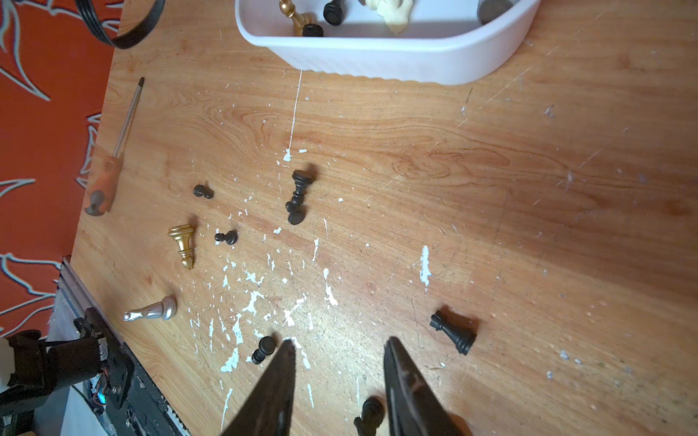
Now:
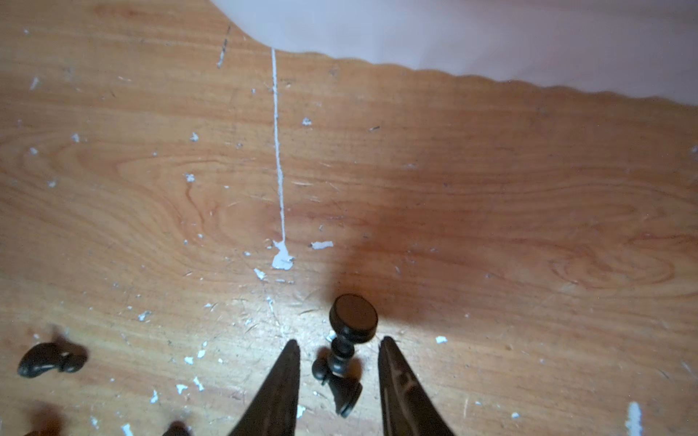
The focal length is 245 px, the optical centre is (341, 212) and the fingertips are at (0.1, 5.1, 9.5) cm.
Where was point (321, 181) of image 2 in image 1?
[307, 123]
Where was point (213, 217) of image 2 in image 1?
[267, 137]
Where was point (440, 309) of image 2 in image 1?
[342, 184]
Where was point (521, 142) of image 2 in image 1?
[385, 106]
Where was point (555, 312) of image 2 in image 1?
[391, 190]
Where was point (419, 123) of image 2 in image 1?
[347, 98]
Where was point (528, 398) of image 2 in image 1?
[374, 236]
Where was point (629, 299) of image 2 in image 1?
[427, 186]
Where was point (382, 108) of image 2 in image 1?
[334, 92]
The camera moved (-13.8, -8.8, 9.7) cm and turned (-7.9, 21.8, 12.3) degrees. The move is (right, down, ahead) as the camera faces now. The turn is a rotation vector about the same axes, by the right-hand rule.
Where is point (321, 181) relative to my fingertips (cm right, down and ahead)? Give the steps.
Match in image 1: (307, 123)
Lens distortion: small
Without the rotation = (307, 123) rotated by (7.9, -21.8, -12.3) degrees = (167, 87)
Shift in x = 167 - 321 = -154 px
Pixels from centre = 167 - 341 = -174 px
Depth = (focal length · move right - pixels from centre · move ahead) / shift = (245 · (-13.8) - (-174) · 9.7) / (-154) = (-3381 - (-1687.8)) / (-154) = -1693.2 / (-154) = 11.0 cm
Right of the camera = (x - centre x) · depth / focal length = (321 - 341) · 11.0 / 245 = -0.9 cm
Down from the camera = (y - centre y) · depth / focal length = (181 - 212) · 11.0 / 245 = -1.4 cm
Offset = (right, down, depth) - fingertips = (-0.9, -1.4, 11.0) - (0.1, 5.1, 9.5) = (-1.0, -6.5, 1.5) cm
Would closing now pinch that exact spot? no
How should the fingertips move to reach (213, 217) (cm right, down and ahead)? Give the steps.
Match in image 1: (267, 137)
Lens distortion: small, but non-square pixels can throw off triangulation
Estimated depth ≈ 12.1 cm
Right of the camera = (x - centre x) · depth / focal length = (213 - 341) · 12.1 / 245 = -6.3 cm
Down from the camera = (y - centre y) · depth / focal length = (217 - 212) · 12.1 / 245 = 0.2 cm
Offset = (right, down, depth) - fingertips = (-6.3, 0.2, 12.1) - (0.1, 5.1, 9.5) = (-6.4, -4.9, 2.6) cm
Would closing now pinch that exact spot? no
